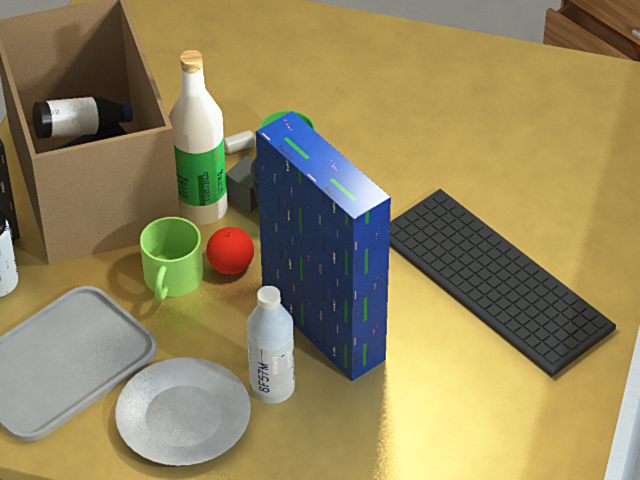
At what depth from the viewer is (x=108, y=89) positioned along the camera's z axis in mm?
3030

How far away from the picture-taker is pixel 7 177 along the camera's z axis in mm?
2780

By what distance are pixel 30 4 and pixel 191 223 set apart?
1670mm

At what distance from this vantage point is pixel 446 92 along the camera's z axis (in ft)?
10.12

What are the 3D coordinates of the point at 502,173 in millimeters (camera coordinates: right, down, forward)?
(278, -101, 2963)

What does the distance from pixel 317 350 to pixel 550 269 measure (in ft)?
1.22

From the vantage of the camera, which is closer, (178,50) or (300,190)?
(300,190)

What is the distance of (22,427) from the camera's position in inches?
103.93

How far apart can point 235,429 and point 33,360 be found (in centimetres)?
31.4

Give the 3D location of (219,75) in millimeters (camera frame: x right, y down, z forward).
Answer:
(-161, -263, 3114)

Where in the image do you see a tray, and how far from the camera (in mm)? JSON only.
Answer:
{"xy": [67, 360], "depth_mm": 2718}

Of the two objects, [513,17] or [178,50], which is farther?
[513,17]

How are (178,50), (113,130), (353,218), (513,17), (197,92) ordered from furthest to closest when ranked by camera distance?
(513,17), (178,50), (113,130), (197,92), (353,218)

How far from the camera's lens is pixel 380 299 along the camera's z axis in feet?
8.56

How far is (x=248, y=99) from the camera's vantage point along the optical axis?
10.092 feet

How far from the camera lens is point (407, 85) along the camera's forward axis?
10.156 feet

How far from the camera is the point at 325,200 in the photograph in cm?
248.8

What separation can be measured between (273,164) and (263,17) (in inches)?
27.55
